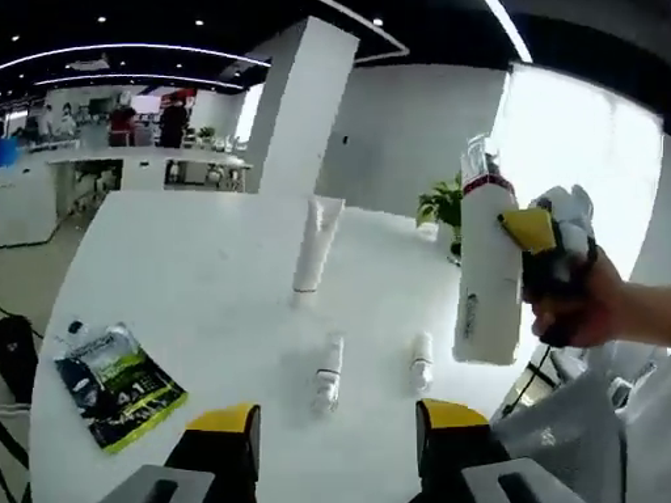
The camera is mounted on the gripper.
How far off is the green packet at pixel [118, 383] from whoever took this picture, in m? Leave out the unit.
0.20
Which has the larger distance to the camera, the spot at pixel [313, 144] or the white round worktop at pixel [191, 275]?
spot at pixel [313, 144]
What depth does the camera see the upright white tube at pixel [311, 250] at, in m? Leave out the unit.
0.43
distance from camera to the spot at pixel [260, 129], in m? Leave out the unit.
2.85
If you stretched a string from the green packet at pixel [118, 383] straight to the upright white tube at pixel [311, 250], how long would it be, in m? Leave out the unit.
0.33
How far is the spot at pixel [219, 87] from where the picture was taken, in m? Leave out the unit.
4.68
